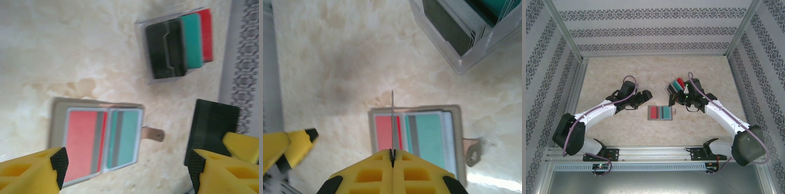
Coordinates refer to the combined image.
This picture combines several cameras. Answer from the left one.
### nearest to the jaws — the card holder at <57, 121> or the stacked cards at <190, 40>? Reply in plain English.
The card holder sits closer.

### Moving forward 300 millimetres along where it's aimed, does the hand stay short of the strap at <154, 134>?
nope

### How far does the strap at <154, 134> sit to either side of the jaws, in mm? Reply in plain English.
About 47 millimetres to the right, I think.

